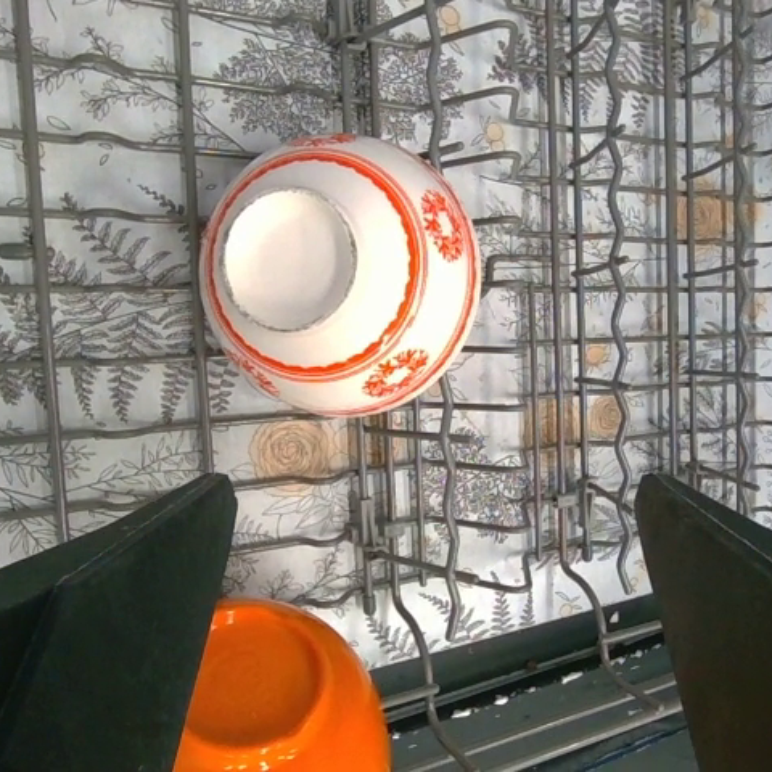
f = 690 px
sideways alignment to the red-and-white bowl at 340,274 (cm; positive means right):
-3.3
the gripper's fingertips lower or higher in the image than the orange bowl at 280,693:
higher
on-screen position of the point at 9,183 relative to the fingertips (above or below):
above
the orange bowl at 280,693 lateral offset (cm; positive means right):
-5.3
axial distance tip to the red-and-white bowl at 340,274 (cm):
9.2
